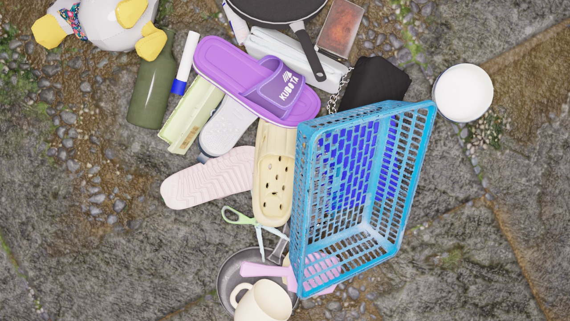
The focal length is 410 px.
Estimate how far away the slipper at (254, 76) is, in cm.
77.4
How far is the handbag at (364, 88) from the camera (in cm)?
84.6
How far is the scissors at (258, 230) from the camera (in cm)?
87.4
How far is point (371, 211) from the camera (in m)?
0.70
